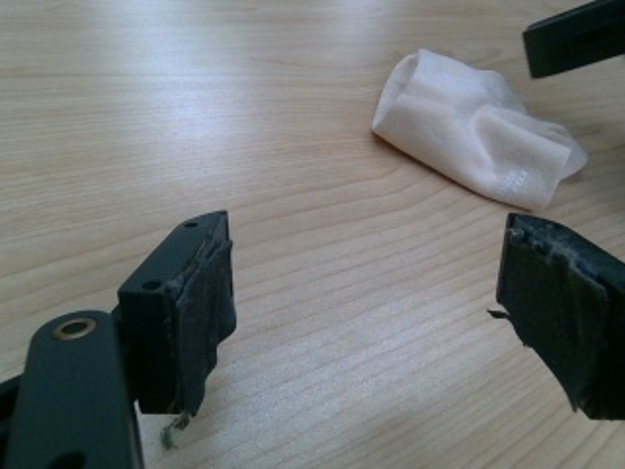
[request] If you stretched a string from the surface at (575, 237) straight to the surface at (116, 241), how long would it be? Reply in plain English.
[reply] My estimate is 5.0 inches.
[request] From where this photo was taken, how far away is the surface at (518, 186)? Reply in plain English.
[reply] 7.3 inches, roughly.
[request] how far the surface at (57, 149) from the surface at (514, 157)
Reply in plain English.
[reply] My estimate is 7.2 inches.
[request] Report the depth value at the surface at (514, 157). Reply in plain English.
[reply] Looks like 7.3 inches.
